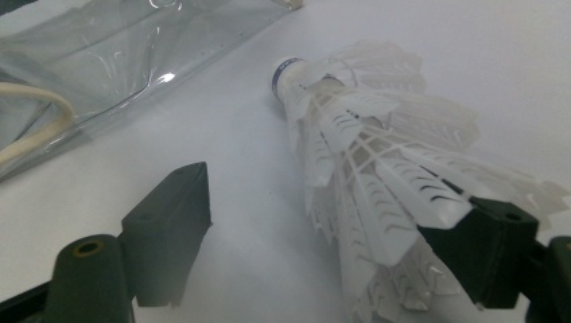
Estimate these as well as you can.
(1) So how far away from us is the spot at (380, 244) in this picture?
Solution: Roughly 2.6 inches
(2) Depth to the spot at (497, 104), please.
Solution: Roughly 5.8 inches
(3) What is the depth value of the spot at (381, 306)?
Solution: Roughly 4.1 inches
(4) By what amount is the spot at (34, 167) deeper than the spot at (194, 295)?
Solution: Roughly 2.3 inches
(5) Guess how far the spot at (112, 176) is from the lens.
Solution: Roughly 6.3 inches
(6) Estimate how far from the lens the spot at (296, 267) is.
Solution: Roughly 4.6 inches
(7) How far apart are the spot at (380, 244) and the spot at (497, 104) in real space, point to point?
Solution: Roughly 5.0 inches
